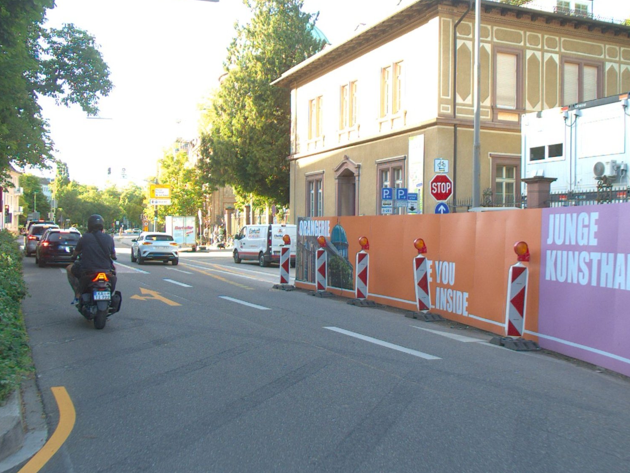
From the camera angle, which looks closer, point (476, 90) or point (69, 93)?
point (69, 93)

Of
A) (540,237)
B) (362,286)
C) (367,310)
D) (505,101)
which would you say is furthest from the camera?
(505,101)

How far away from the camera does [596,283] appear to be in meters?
8.68

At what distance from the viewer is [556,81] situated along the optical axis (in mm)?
29159

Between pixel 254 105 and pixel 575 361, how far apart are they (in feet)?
118

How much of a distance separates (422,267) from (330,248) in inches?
192

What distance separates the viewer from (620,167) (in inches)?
807

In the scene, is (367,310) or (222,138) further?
(222,138)

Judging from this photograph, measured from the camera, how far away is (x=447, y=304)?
13274 millimetres

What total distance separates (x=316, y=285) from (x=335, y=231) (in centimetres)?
151

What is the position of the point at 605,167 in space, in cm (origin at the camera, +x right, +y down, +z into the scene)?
(891, -202, 2074)

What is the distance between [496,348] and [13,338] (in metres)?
6.29

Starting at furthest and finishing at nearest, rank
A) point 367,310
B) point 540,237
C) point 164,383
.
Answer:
point 367,310 > point 540,237 > point 164,383

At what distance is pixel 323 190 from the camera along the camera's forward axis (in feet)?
122

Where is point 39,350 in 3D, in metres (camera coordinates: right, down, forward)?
(-3.34, 1.32, 8.42)

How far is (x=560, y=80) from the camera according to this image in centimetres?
2924

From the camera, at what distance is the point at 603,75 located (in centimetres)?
3020

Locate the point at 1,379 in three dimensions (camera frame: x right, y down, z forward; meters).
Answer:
(-2.43, 1.06, 5.38)

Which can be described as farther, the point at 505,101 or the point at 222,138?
the point at 222,138

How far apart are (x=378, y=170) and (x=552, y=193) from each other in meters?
9.71

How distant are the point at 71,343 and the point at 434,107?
20.7 m

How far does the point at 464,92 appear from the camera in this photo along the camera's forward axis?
89.7 ft

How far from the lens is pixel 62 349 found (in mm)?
8584
